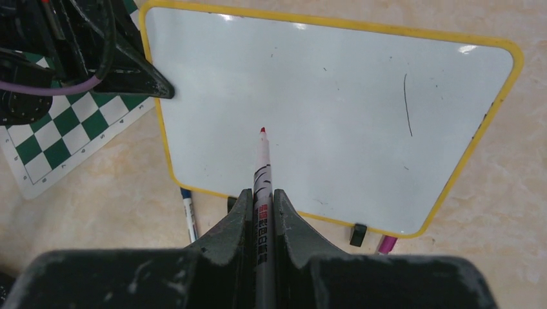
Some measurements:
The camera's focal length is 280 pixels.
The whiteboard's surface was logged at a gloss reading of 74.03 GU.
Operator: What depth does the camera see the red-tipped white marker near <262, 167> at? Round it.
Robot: 15 cm.
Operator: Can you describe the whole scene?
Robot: A whiteboard with a yellow border lies on a beige, stone-like surface, with a dark curved line drawn on its right side. A black gripper at the bottom holds a red-tipped marker pointing up the image, and other marker-like objects lie near the board's lower edge. At the upper left, a black device with a purplish cable is above a green-and-white checkered mat.
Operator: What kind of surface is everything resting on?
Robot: A beige, stone-like surface
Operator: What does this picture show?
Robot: A black gripper holds a red-tipped marker over a yellow-edged whiteboard, with another dark robotic device and a green-and-white checkered mat at the left.
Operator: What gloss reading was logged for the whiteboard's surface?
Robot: 74.03 GU
